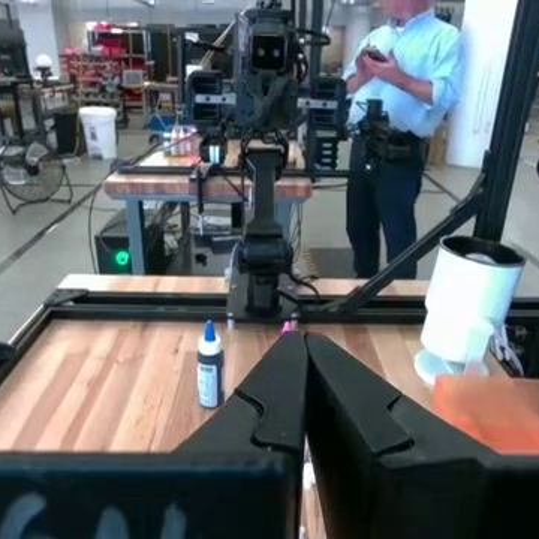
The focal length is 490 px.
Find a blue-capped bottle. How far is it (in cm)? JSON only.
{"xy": [210, 343], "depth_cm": 59.7}
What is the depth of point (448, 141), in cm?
438.7
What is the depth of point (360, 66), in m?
1.911
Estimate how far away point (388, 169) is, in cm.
196.5
